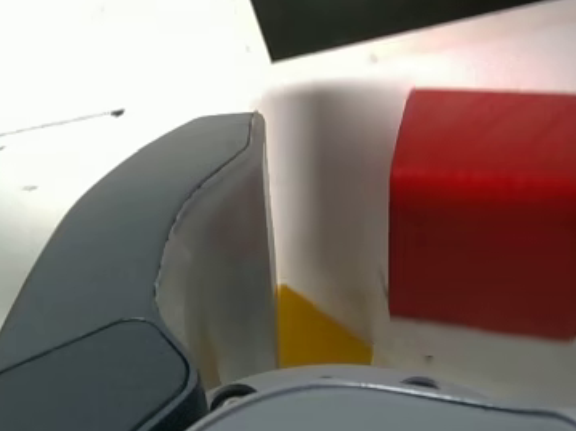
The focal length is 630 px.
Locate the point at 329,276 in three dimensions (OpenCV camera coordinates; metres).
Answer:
(0.013, 0.019, 0.197)

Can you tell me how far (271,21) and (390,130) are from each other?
1.63 inches

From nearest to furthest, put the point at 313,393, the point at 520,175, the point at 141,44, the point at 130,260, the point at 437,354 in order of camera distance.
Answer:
the point at 313,393 → the point at 130,260 → the point at 520,175 → the point at 141,44 → the point at 437,354

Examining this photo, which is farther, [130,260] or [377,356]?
[377,356]

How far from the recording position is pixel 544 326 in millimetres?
134

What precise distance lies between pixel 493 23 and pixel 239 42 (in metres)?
0.06

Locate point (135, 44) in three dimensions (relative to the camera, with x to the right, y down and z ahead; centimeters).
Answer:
(-4.2, -4.7, 16.8)

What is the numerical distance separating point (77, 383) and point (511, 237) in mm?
87

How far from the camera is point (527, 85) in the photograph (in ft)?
0.48

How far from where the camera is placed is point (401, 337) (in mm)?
204

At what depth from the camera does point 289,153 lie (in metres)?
0.17

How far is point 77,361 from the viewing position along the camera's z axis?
73 mm

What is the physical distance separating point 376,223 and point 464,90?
47 mm

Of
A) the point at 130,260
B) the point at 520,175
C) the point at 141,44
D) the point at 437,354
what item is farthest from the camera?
the point at 437,354

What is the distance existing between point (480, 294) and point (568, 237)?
0.02 meters

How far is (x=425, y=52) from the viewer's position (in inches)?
5.83

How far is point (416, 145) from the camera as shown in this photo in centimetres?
13.2

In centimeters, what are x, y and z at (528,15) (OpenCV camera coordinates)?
(5.3, -4.4, 13.7)

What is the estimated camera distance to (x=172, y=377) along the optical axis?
2.76 inches

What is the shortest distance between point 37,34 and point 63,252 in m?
0.11

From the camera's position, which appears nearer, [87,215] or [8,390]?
[8,390]

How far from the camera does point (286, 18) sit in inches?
6.00

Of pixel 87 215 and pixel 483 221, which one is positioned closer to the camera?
pixel 87 215
